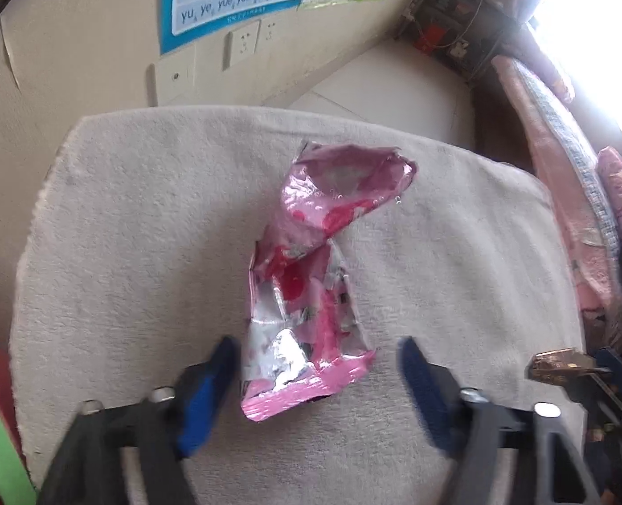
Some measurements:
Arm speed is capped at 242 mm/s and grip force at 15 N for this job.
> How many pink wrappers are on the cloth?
Just one.
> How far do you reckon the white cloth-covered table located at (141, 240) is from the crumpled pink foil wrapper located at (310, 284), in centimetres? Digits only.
9.0
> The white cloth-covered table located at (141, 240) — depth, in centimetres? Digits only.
12.2
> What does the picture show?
A crumpled, shiny pink wrapper lies on a pale cloth-covered surface, with dark gripper fingers reaching in from the bottom.
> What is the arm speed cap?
242 mm/s.
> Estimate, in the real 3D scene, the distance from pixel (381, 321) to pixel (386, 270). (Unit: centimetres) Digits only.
3.0
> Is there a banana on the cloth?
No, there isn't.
